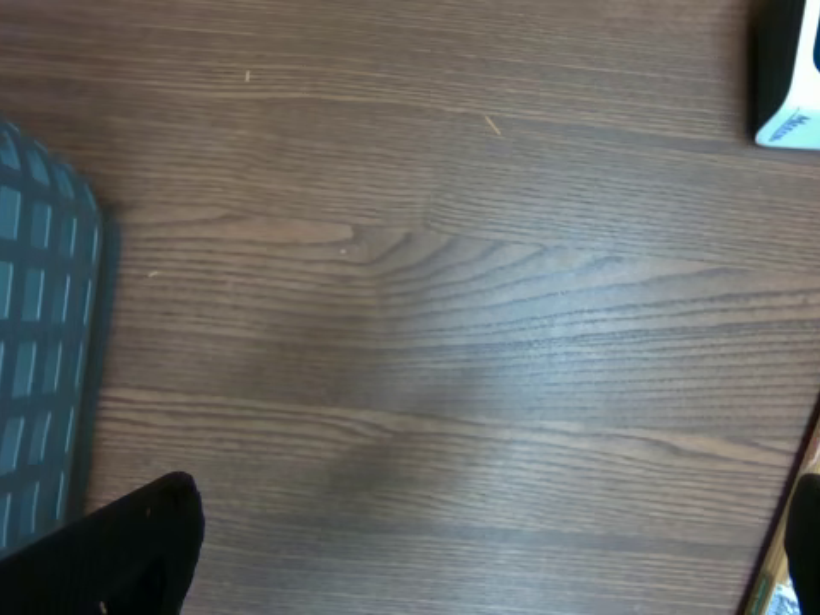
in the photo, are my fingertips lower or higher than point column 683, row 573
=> In the photo, the fingertips appear higher than point column 683, row 573.
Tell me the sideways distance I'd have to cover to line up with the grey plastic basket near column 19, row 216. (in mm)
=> The lateral shift required before the jaws line up with the grey plastic basket near column 19, row 216 is 227 millimetres left.
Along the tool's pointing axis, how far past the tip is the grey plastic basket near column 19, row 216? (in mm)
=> Along the tool axis, the grey plastic basket near column 19, row 216 sits beyond the tool tip by 187 millimetres.
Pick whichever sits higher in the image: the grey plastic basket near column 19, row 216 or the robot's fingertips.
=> The grey plastic basket near column 19, row 216 is higher in the image.
